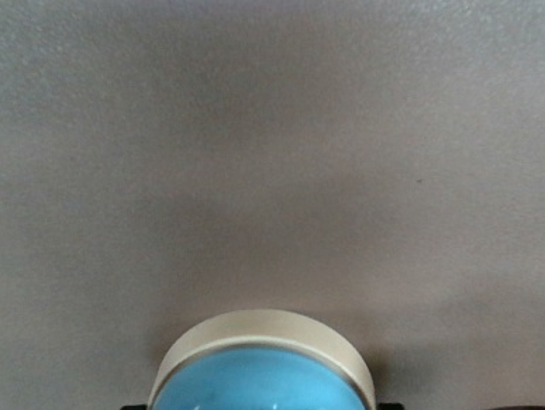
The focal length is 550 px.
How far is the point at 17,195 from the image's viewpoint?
139 millimetres

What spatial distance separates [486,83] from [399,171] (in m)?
0.028

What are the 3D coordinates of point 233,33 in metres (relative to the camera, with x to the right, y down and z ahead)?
(-0.009, -0.038, 0.123)

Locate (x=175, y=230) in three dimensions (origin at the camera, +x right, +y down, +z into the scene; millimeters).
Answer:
(-25, 7, 140)

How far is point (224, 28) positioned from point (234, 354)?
76mm

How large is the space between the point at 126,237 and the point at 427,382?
0.092 m

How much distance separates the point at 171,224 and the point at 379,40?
67 millimetres

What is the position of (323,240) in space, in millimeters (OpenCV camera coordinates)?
(13, 9, 138)

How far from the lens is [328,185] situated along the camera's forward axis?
0.437ft

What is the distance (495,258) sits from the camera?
13.7cm

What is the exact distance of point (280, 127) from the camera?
0.129 m

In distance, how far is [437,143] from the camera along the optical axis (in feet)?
0.420

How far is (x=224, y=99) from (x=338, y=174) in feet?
0.106

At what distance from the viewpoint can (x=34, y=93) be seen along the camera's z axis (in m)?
0.130

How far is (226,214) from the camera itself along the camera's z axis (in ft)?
0.451

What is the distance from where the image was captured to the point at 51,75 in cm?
12.9

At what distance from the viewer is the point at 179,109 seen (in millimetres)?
129

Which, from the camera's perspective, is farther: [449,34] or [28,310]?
[28,310]
